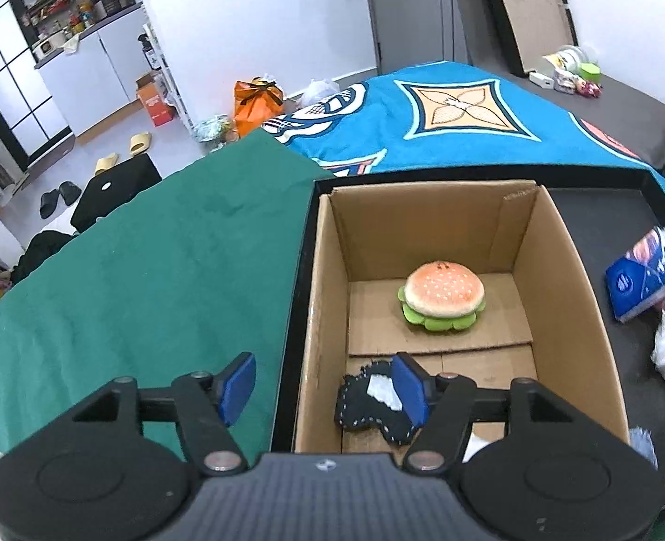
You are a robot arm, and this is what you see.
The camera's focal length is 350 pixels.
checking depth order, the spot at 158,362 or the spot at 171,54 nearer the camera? The spot at 158,362.
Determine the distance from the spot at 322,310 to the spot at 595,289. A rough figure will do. 0.25 metres.
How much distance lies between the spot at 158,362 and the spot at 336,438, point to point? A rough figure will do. 0.19 metres.
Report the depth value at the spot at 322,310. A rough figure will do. 0.18 metres.
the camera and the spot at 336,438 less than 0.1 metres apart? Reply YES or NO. NO.
